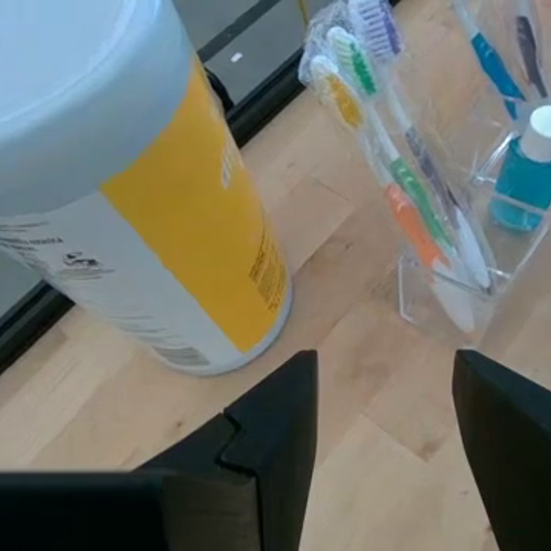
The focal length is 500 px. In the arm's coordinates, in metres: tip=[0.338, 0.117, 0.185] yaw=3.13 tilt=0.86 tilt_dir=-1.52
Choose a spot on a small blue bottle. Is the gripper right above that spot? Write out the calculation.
Small blue bottle: pixel (528, 166)
Going straight down, the gripper lands at: (383, 481)
Gap right in the image: about 0.088 m
Gap up in the image: about 0.154 m
Image right, in the arm's axes = (cos(yaw), sin(yaw)) = (cos(3.13), sin(3.13)) = (-1.000, 0.012)
Image up, in the arm's axes = (-sin(yaw), cos(yaw)) = (-0.012, -1.000)
Move = gap right * image right + gap up * image up = 0.088 * (-1.000, 0.012) + 0.154 * (-0.012, -1.000) = (-0.090, -0.153) m
Goal = tip + move = (0.338, 0.117) + (-0.090, -0.153) = (0.248, -0.036) m
Length of the move = sqrt((-0.090)^2 + (-0.153)^2) = 0.178 m
Lined up (within 0.02 m)? 0.178 >= 0.02, so no
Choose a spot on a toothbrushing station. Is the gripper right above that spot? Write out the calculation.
Toothbrushing station: pixel (487, 199)
Going straight down, the gripper lands at: (383, 481)
Gap right in the image: about 0.081 m
Gap up in the image: about 0.182 m
Image right, in the arm's axes = (cos(yaw), sin(yaw)) = (cos(3.13), sin(3.13)) = (-1.000, 0.012)
Image up, in the arm's axes = (-sin(yaw), cos(yaw)) = (-0.012, -1.000)
Move = gap right * image right + gap up * image up = 0.081 * (-1.000, 0.012) + 0.182 * (-0.012, -1.000) = (-0.083, -0.181) m
Goal = tip + move = (0.338, 0.117) + (-0.083, -0.181) = (0.255, -0.064) m
Length of the move = sqrt((-0.083)^2 + (-0.181)^2) = 0.199 m
Lined up (within 0.02 m)? 0.199 >= 0.02, so no
